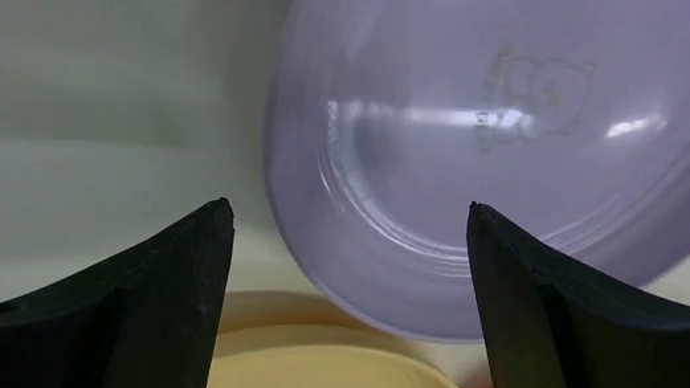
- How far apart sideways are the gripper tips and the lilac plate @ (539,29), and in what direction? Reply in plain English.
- The left-right offset of the lilac plate @ (539,29) with respect to the end effector is 6.0 centimetres to the right.
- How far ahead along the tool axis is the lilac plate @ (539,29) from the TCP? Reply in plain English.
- The fingertips would come level with the lilac plate @ (539,29) after a forward move of 5.5 centimetres.
